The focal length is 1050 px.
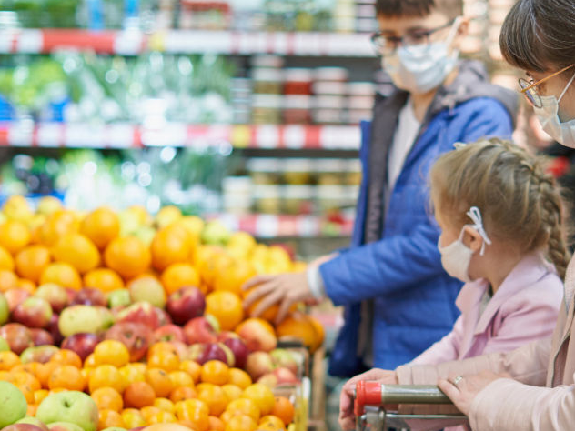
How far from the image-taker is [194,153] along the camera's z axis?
207 inches

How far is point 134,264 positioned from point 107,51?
8.00 ft

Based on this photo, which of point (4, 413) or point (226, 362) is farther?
point (226, 362)

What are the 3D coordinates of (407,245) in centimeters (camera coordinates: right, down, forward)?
(32, 8, 276)

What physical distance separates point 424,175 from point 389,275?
0.95ft

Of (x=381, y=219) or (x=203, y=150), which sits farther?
(x=203, y=150)

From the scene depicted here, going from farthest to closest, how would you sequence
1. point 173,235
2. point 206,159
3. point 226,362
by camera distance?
point 206,159 > point 173,235 > point 226,362

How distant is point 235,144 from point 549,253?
3.09 m

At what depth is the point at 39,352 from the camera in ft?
8.31

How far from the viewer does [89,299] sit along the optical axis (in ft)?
9.39

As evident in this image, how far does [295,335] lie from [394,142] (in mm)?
633

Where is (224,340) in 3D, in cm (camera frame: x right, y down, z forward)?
(-16, 33, 274)

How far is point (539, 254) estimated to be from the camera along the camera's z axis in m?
2.17

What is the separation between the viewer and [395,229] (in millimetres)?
2924

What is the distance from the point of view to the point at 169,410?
2.31 meters

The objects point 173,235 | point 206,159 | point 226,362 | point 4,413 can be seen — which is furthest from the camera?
point 206,159

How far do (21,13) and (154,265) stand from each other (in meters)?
2.72

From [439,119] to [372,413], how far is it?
3.76 ft

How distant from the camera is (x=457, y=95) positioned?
2.79 metres

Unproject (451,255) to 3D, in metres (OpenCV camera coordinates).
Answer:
(0.35, 0.09, 2.20)

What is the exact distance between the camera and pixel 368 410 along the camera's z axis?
6.19 ft

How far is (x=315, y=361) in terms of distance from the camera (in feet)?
10.6

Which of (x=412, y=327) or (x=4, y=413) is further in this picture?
(x=412, y=327)
